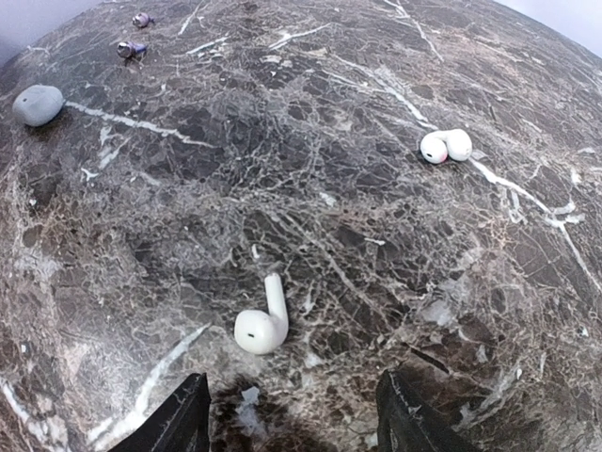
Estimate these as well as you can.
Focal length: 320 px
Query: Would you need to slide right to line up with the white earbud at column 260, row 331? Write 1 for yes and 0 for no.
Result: 0
